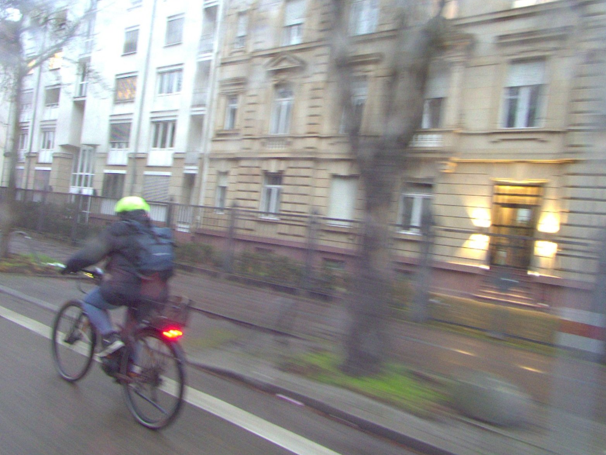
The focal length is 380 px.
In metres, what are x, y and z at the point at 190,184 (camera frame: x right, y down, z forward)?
(-6.04, -2.23, 20.26)

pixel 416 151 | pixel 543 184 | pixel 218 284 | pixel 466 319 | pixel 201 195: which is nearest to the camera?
pixel 416 151

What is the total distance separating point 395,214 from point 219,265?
7690 millimetres

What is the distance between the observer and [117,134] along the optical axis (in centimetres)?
2278

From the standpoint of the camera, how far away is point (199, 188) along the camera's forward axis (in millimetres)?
19253

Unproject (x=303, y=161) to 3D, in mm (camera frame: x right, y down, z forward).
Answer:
(-17, -2669, 16321)

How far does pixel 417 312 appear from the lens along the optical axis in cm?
807

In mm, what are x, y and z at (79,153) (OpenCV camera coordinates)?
(-15137, -4820, 25223)

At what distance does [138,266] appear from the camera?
276 centimetres

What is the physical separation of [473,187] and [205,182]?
39.9ft

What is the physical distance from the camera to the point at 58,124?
25.8m

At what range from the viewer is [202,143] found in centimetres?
1938

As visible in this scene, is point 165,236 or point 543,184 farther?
point 543,184

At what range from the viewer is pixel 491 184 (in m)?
13.1

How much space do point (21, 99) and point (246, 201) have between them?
9850 millimetres

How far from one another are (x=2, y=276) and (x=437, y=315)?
9525 millimetres

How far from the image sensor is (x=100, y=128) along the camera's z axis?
23.4m

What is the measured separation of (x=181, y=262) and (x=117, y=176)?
22.5 m

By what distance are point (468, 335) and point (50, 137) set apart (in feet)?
112

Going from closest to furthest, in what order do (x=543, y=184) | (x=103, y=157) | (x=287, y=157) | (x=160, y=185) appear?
(x=543, y=184) < (x=287, y=157) < (x=160, y=185) < (x=103, y=157)

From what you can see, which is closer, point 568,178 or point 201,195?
point 568,178

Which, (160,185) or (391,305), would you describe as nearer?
(391,305)

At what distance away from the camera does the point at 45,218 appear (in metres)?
15.4
